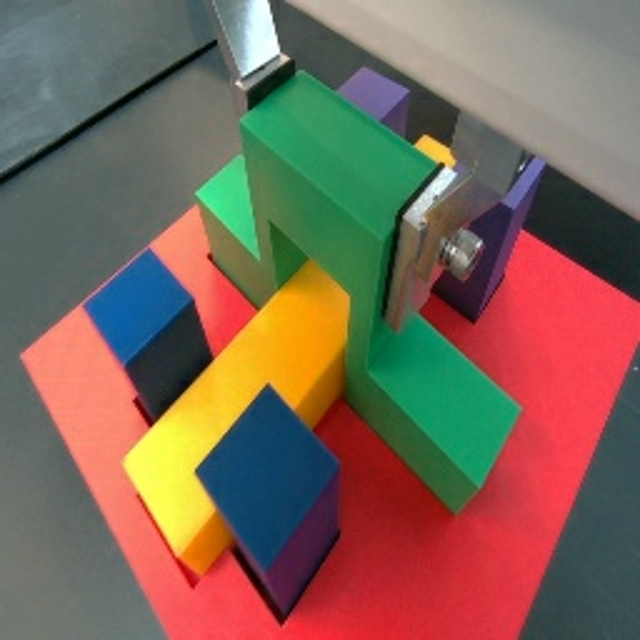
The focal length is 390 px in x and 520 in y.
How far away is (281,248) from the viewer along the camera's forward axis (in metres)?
0.17

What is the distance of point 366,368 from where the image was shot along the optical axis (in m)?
0.15

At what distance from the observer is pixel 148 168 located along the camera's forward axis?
1.166ft

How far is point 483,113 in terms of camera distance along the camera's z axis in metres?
0.07

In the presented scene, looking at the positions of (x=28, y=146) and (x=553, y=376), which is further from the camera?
(x=28, y=146)

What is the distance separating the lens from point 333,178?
12.2cm

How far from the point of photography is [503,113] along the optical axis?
0.07 meters

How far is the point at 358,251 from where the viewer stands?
0.12 metres

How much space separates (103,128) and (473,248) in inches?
15.74

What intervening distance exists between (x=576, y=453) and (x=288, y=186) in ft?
0.48

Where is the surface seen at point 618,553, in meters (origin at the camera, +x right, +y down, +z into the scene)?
(0.155, 0.089, 0.197)

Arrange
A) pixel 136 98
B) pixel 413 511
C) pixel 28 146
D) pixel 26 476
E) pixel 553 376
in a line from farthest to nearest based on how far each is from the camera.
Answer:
pixel 136 98 → pixel 28 146 → pixel 26 476 → pixel 553 376 → pixel 413 511

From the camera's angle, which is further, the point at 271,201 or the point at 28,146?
the point at 28,146

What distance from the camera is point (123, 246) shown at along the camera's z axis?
312mm

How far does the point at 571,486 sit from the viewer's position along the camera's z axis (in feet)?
0.52

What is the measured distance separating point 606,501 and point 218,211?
23.5 centimetres

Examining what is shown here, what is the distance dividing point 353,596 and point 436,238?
0.10m

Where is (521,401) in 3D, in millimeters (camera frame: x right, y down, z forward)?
(95, 28, 177)

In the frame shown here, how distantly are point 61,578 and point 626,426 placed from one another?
32.1cm

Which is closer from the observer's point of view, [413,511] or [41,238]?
[413,511]

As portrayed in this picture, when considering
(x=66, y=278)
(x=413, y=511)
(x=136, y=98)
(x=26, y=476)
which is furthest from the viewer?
(x=136, y=98)

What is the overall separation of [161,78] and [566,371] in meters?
0.44

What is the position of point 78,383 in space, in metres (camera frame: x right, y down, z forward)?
(-0.116, 0.024, 0.192)
